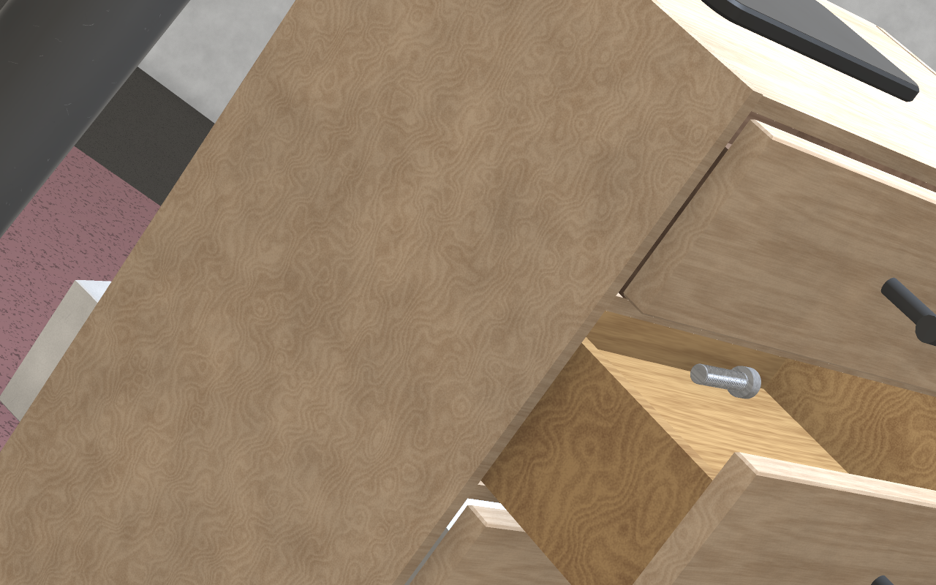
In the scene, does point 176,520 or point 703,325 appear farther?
point 176,520

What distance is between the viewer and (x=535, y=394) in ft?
2.80

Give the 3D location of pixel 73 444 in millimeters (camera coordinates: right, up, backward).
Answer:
(-165, -64, -997)

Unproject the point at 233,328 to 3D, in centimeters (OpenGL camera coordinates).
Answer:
(-9.3, -1.4, -95.0)

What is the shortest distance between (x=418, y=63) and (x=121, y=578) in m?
0.24

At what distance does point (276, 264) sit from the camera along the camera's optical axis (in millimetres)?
941

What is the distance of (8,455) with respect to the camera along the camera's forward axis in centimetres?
102.2

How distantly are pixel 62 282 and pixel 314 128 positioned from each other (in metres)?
0.62

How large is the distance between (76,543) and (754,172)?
0.34 meters

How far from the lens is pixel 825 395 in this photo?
1.18 meters

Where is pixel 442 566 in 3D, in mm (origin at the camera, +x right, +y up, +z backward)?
(-9, -101, -878)

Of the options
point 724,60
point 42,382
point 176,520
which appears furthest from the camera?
point 42,382

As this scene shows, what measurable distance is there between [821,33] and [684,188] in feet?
0.62

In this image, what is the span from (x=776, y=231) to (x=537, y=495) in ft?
0.42

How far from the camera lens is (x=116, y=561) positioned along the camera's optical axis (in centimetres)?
97.1

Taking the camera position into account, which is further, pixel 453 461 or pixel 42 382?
pixel 42 382

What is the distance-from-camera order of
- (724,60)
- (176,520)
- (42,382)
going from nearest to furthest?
(724,60) < (176,520) < (42,382)

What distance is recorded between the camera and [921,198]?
2.961ft

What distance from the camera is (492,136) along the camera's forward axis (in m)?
0.88

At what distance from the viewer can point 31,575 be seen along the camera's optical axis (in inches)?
39.41

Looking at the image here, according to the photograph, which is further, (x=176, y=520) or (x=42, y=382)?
(x=42, y=382)

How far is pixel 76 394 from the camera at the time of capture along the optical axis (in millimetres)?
1001

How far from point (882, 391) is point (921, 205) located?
0.881ft
